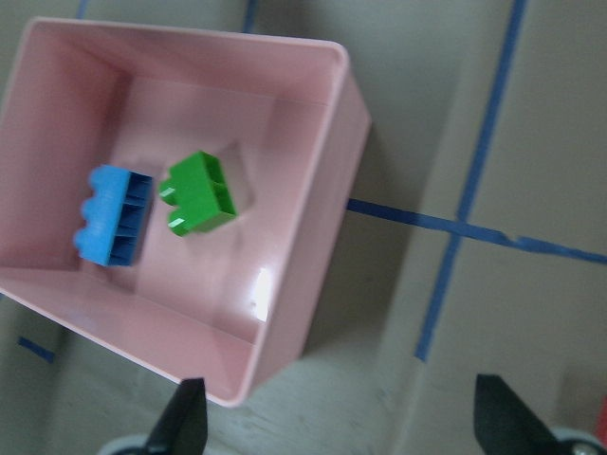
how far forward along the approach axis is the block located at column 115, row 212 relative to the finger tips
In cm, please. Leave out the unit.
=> 27
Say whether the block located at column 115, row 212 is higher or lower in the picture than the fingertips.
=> higher
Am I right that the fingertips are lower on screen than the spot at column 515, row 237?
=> yes
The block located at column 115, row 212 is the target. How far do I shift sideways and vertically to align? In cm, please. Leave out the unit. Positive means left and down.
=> [+19, -4]
